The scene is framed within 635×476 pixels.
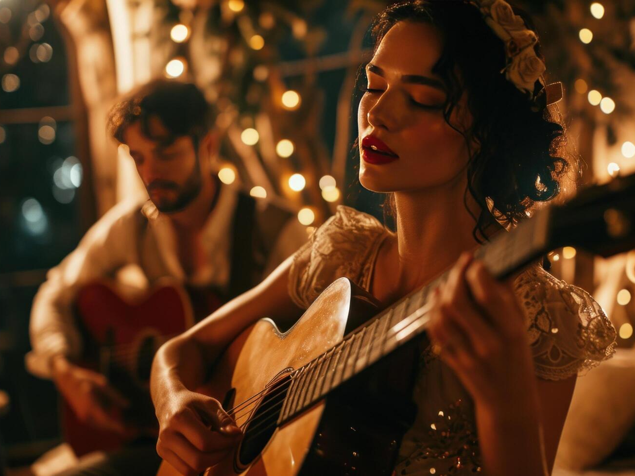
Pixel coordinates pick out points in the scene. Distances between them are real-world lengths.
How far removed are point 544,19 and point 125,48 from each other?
75.7 inches

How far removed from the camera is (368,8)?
2.51 meters

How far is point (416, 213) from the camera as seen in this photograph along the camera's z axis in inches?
38.9

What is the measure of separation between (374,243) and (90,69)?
2.49 meters

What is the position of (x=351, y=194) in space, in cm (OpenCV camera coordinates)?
(8, -10, 143)

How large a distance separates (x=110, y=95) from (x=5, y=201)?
0.94 meters

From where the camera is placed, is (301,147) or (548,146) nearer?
(548,146)

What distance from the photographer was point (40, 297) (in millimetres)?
2312

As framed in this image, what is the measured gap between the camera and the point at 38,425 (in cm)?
346

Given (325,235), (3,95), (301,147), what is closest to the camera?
(325,235)

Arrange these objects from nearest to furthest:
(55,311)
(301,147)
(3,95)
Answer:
1. (55,311)
2. (301,147)
3. (3,95)

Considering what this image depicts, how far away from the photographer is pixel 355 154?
1213mm

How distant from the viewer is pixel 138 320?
2.07m

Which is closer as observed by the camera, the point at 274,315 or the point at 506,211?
the point at 506,211

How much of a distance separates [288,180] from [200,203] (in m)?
1.13

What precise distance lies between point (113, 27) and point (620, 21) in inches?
90.0

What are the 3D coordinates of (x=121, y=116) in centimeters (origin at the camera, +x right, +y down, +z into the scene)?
(-35, -22, 107)

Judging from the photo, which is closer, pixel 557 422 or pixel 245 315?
pixel 557 422

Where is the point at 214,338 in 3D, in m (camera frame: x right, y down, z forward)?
(-0.21, 0.20, 1.21)

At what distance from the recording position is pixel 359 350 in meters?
0.74

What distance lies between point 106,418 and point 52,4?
214cm

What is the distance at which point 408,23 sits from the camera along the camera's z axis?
0.95 meters

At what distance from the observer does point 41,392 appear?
11.6 ft
